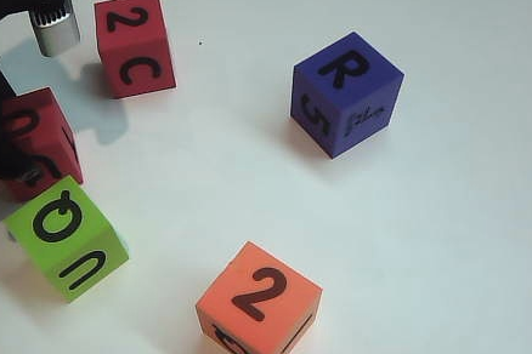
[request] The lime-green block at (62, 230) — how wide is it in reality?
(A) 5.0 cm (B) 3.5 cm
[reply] A
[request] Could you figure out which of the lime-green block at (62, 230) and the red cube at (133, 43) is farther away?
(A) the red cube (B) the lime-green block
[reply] A
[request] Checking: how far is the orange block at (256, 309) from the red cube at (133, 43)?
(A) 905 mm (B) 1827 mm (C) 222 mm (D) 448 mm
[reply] C
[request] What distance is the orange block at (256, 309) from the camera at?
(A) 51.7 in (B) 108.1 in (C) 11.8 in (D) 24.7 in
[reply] C
